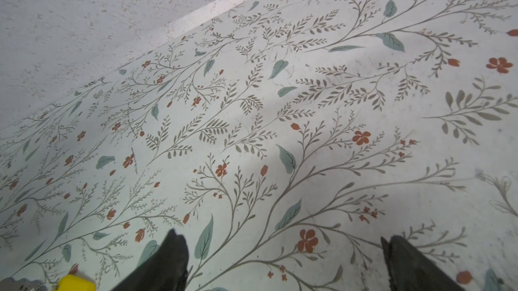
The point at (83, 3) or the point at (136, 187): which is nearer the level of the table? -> the point at (136, 187)
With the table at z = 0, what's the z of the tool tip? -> 2.6 in
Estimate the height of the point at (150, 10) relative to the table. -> 1.5 in
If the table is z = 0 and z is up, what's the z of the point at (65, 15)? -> 3.5 in
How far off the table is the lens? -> 6.6 in
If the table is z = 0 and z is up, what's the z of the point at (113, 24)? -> 1.9 in
